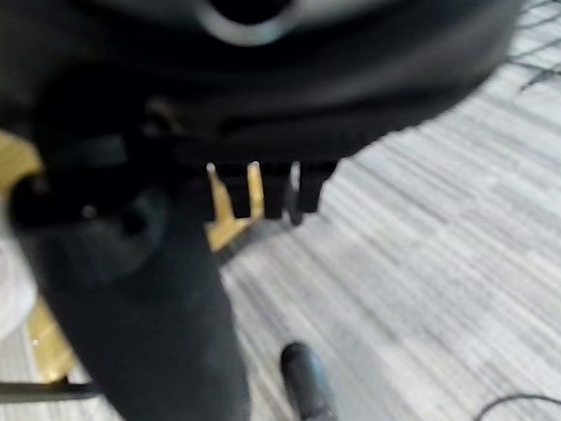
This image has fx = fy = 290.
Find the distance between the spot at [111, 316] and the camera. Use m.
Its depth is about 0.067 m.
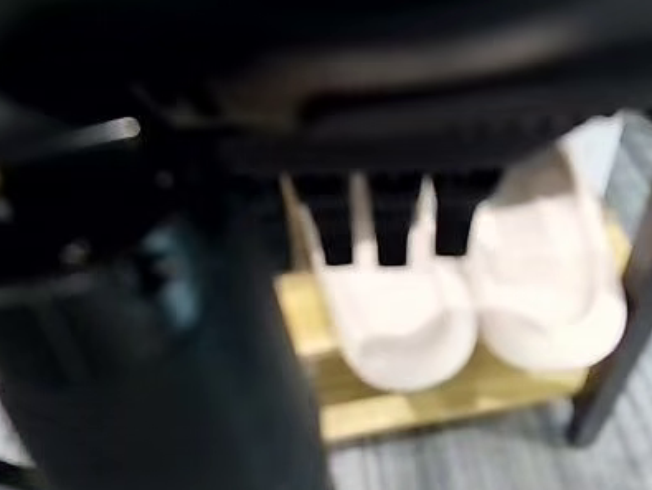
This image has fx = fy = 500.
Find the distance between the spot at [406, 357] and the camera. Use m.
Its depth is about 0.321 m.
